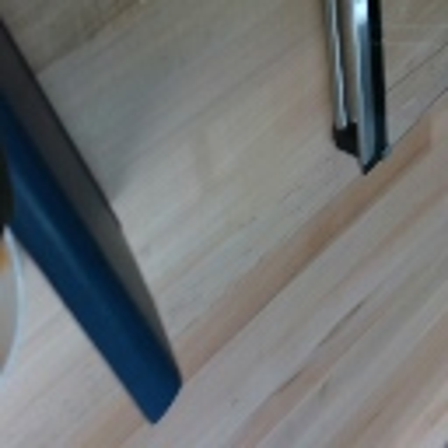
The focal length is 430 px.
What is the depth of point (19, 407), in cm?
29.1
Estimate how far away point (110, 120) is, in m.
0.27
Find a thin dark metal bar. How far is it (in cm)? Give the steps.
Location: (355, 78)
Endpoints: (329, 86), (381, 83)
Span in pixels = sqrt((381 - 329)^2 + (86 - 83)^2) = 52 px
Real span ≈ 3.8 cm
Depth = focal length * real span / span in pixels = 430 * 3.8 / 52 = 31.4 cm
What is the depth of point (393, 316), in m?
0.46
